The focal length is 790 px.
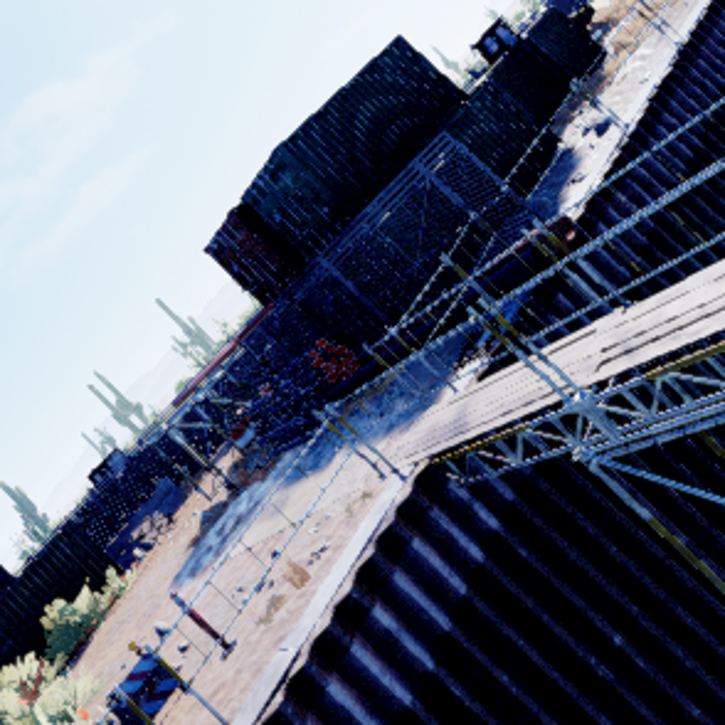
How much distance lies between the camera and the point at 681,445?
13.4 m

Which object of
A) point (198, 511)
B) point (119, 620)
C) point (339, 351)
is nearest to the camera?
point (339, 351)

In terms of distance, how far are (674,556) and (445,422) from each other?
3.90 metres

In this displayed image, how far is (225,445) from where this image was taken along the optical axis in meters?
31.6

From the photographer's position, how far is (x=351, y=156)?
63.1ft

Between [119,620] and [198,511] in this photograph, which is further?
[198,511]

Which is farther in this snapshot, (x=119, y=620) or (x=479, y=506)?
(x=119, y=620)

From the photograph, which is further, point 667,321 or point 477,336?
point 477,336

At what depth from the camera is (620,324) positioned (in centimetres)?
915

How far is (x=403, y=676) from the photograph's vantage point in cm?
993

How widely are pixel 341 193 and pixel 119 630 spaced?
12.4 m

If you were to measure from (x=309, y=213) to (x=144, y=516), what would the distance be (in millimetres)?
14520

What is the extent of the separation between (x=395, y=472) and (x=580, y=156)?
10.2 metres

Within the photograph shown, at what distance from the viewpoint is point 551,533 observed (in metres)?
11.5

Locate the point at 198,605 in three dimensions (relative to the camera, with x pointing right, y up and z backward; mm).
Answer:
(-3190, -4451, -15231)

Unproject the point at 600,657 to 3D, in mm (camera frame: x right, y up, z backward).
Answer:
(2881, -3643, -11399)

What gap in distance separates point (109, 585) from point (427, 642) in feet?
59.7

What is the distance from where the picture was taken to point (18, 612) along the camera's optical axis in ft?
77.4

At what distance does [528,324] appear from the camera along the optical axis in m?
12.9

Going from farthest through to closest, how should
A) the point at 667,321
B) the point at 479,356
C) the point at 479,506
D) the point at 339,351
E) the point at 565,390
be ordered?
the point at 339,351, the point at 479,356, the point at 479,506, the point at 565,390, the point at 667,321

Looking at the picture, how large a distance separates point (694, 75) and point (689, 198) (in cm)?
369

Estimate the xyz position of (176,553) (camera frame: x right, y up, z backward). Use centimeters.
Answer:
(-545, -532, -2284)

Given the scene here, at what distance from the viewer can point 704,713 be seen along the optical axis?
11.8 metres
